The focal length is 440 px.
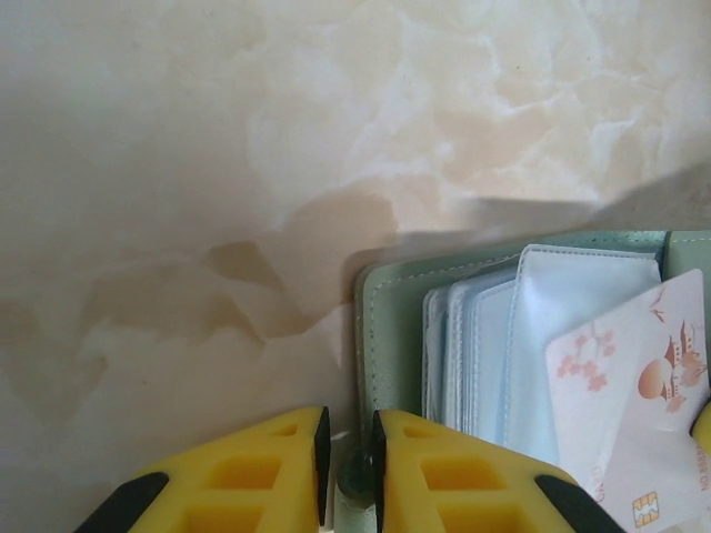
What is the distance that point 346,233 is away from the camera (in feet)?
0.292

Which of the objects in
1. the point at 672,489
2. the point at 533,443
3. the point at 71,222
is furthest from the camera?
the point at 672,489

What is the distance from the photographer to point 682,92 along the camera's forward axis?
5.60 inches

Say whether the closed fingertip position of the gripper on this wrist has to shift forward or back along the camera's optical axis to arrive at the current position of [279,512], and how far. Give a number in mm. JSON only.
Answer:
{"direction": "back", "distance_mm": 39}

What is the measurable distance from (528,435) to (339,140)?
0.273 feet

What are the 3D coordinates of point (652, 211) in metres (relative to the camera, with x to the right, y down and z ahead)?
(0.103, -0.020, 0.147)

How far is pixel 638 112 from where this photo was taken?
132mm

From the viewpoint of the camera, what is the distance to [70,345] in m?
0.068

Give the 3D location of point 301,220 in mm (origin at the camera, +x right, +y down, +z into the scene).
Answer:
(-9, -9, 83)

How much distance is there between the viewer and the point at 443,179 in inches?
3.89

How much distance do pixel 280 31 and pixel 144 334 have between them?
5.7cm

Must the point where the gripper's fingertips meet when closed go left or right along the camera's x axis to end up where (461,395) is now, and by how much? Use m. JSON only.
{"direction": "right", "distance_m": 0.024}

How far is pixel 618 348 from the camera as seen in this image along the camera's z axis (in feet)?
0.377

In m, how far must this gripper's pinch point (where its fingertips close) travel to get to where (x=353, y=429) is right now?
0.006

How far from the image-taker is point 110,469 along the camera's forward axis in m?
0.074

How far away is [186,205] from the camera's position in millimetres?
72

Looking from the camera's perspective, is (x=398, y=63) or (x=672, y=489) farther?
(x=672, y=489)

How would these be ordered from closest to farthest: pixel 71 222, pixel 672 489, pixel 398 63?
1. pixel 71 222
2. pixel 398 63
3. pixel 672 489

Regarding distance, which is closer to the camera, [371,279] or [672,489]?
[371,279]

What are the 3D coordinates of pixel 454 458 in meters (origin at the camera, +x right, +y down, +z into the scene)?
(0.017, 0.030, 0.070)

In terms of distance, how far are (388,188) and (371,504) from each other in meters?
0.070

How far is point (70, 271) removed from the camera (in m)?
0.066

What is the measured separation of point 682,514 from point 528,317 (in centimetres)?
11.1

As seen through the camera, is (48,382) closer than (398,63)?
Yes

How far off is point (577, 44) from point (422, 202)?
63 mm

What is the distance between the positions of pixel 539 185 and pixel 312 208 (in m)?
0.066

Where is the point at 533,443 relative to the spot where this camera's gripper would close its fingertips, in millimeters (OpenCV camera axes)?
(45, 9, 14)
